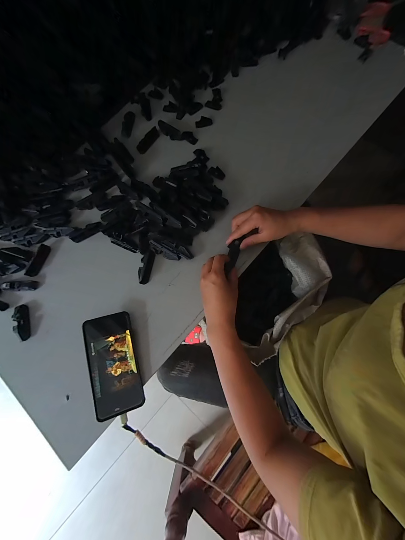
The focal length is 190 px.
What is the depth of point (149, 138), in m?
0.467
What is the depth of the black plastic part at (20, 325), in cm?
38.7
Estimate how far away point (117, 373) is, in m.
0.344
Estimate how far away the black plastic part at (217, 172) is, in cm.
43.9
